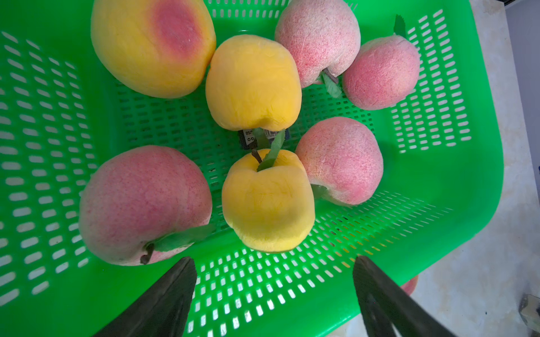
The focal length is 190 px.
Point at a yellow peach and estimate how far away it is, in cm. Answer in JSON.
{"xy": [267, 201], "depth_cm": 11.4}
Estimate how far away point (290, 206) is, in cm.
11.7
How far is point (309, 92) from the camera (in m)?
0.22
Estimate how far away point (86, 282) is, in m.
0.11
